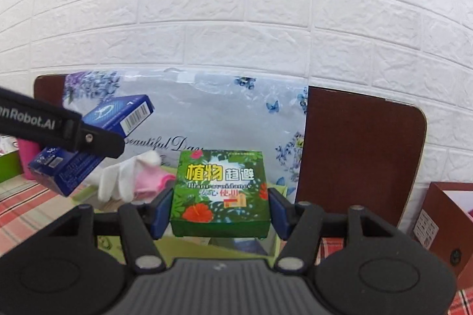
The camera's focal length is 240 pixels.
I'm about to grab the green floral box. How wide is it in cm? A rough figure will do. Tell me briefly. The estimated width of the green floral box is 5 cm.
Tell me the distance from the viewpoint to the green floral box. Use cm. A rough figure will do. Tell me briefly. The green floral box appears at a camera distance of 14 cm.
